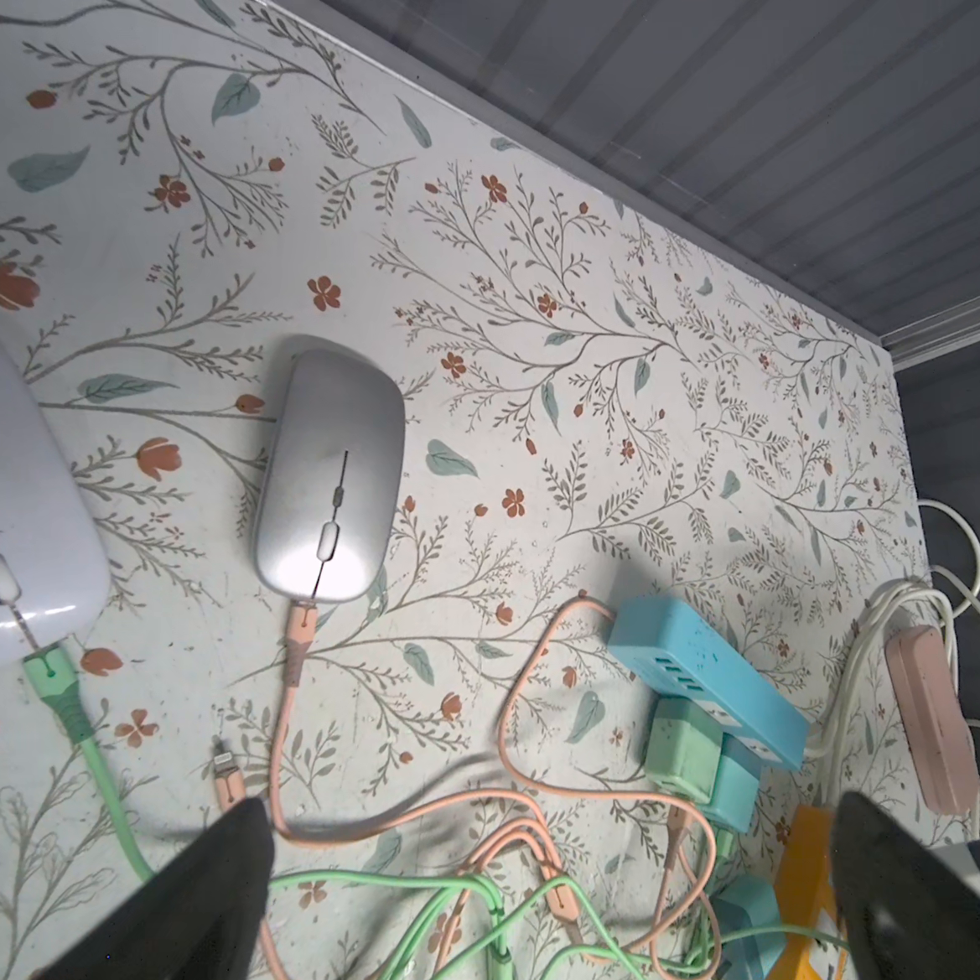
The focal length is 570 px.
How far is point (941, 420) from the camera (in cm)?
74.0
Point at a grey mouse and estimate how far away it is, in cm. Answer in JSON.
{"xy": [326, 508], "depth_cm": 24.0}
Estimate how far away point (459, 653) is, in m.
0.29
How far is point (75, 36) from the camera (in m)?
0.24
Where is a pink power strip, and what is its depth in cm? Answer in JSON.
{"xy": [925, 689], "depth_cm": 54.7}
